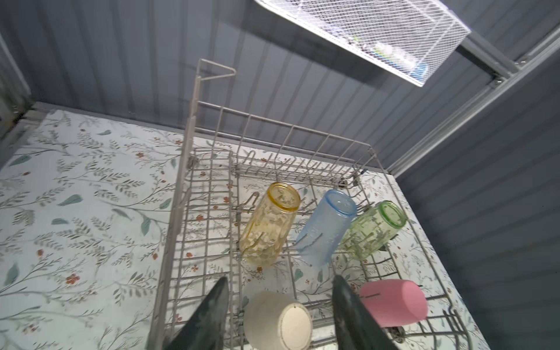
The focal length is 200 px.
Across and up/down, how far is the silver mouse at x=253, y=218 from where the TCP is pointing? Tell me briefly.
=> This image doesn't seem to have a silver mouse in it.
